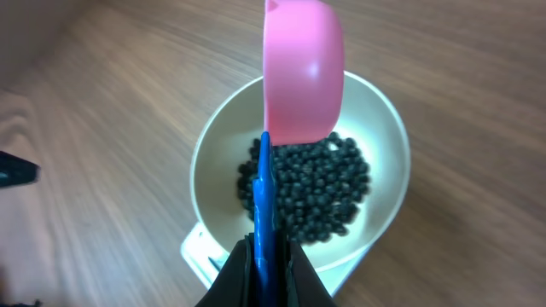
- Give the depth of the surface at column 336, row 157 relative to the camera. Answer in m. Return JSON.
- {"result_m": 0.249}
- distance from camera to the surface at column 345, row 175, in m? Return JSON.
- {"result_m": 0.239}
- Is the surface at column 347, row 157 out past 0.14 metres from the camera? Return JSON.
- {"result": true}
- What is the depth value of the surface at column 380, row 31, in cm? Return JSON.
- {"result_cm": 35.1}
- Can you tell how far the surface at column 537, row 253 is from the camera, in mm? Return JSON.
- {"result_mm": 217}
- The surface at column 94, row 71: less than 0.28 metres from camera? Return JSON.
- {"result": false}
